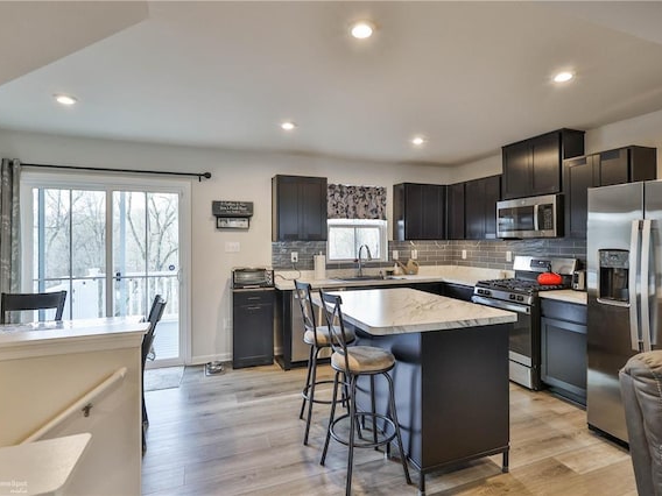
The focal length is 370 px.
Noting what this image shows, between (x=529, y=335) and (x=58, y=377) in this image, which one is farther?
(x=529, y=335)

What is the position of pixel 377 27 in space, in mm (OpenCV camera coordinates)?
(240, -1139, 1913)

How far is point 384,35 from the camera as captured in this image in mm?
1985

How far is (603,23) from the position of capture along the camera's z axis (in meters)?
1.49

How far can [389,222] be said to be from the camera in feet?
17.2

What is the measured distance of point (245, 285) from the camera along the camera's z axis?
429 centimetres

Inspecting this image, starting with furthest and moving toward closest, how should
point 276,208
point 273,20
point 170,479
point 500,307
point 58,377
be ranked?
point 276,208
point 500,307
point 170,479
point 273,20
point 58,377

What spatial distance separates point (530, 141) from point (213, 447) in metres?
4.02

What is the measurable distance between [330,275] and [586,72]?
3.42 meters

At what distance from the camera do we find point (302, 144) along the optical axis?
4.26 meters

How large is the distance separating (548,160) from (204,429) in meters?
3.94

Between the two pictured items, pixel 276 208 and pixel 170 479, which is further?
pixel 276 208

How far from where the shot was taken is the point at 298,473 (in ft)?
7.47

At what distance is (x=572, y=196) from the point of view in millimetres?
3423

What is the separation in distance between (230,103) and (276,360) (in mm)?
2913

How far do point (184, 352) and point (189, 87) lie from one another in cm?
296

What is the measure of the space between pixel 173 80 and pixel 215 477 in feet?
8.43

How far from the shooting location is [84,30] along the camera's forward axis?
5.47 ft

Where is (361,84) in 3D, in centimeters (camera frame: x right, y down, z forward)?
(22, -115, 261)

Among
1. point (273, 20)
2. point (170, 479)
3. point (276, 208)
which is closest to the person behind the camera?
point (273, 20)

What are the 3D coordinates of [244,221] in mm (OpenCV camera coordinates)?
(-1041, -317, 4548)

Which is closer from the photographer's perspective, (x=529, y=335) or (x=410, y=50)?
(x=410, y=50)

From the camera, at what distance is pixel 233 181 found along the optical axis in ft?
14.9
